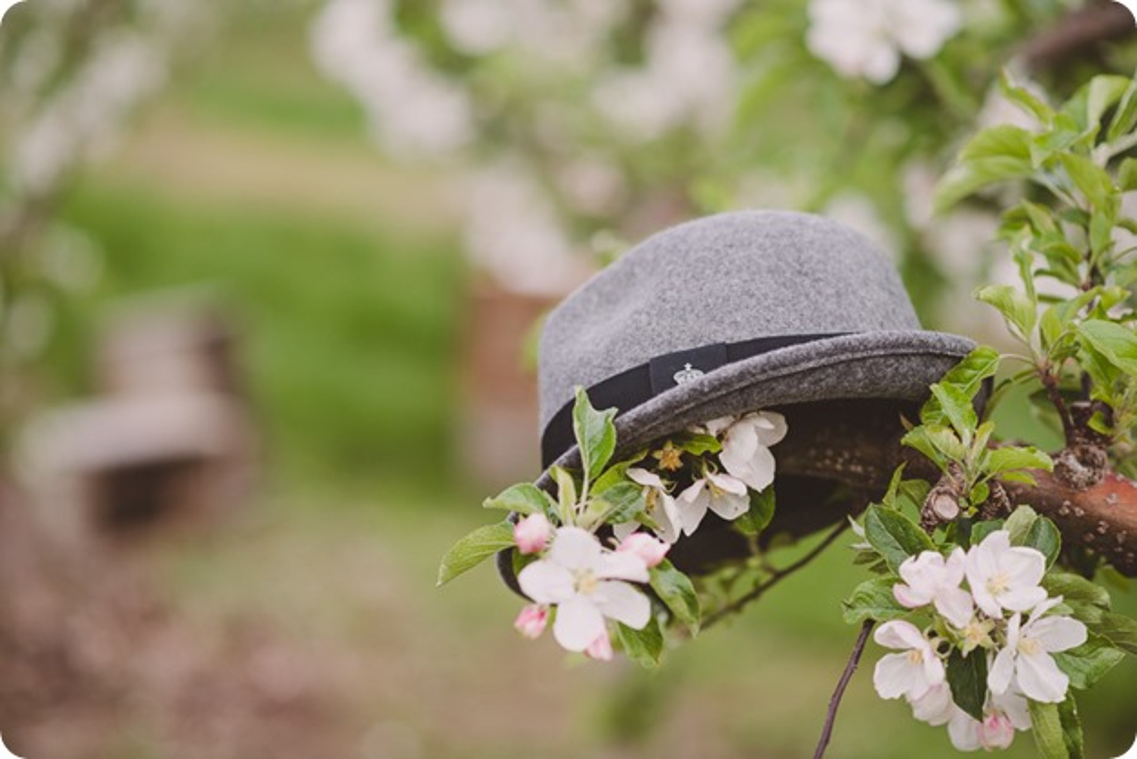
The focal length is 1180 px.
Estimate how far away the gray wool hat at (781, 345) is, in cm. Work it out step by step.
Edge pixels: (539, 435), (974, 345)
Actual size: about 36.7 cm
Apparent size = sqrt((974 - 539)^2 + (435 - 345)^2) = 444 px
Depth = focal length * actual size / apparent size = 1180 * 36.7 / 444 = 97.5 cm
